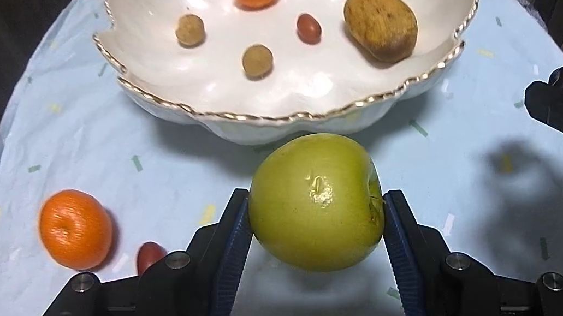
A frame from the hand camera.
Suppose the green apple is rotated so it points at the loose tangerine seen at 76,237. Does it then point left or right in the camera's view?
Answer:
Left.
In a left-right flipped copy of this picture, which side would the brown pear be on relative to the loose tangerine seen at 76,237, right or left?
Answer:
Left.
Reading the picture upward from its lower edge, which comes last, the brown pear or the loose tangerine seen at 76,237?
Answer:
The brown pear.
